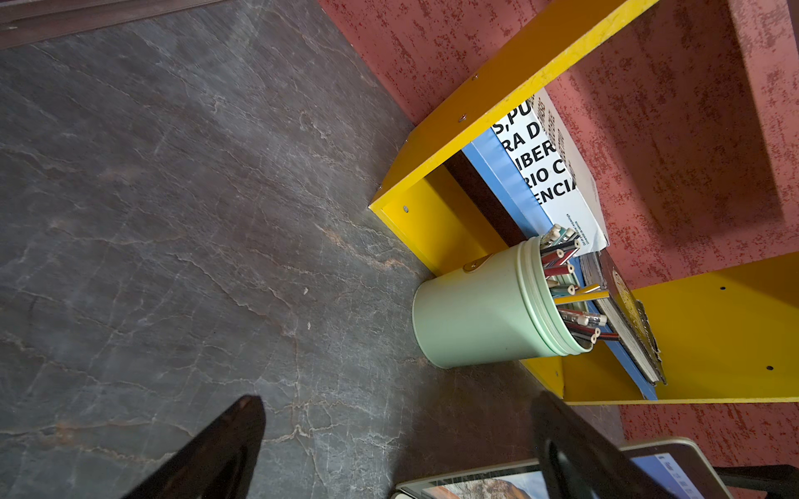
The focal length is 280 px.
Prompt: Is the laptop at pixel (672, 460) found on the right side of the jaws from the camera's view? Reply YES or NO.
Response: YES

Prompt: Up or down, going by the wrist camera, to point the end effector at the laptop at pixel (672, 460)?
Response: down

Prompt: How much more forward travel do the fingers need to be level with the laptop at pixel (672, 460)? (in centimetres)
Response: 1.4 cm

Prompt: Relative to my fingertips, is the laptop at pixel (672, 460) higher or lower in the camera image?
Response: lower

